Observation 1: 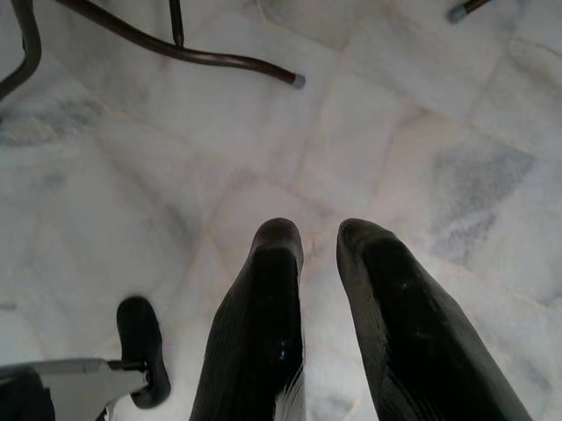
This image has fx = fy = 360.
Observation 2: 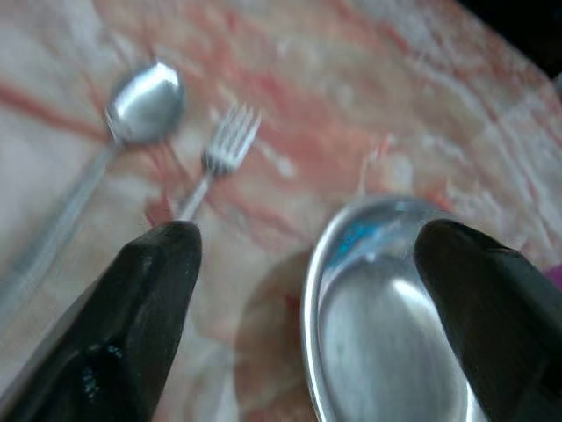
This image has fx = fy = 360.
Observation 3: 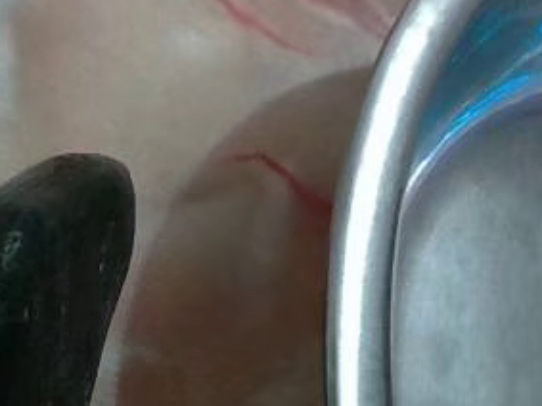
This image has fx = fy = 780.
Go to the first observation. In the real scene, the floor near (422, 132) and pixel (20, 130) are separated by 791mm, point to point.
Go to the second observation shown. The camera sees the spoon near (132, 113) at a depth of 189mm.
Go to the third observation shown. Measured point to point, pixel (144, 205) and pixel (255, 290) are 22mm apart.
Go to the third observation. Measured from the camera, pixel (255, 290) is 124mm away.
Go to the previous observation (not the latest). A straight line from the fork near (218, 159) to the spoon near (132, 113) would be 53mm long.
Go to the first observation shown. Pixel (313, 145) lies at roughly 674mm from the camera.
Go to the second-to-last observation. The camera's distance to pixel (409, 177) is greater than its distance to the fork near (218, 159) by 90mm.
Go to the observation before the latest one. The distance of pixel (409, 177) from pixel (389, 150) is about 29mm.
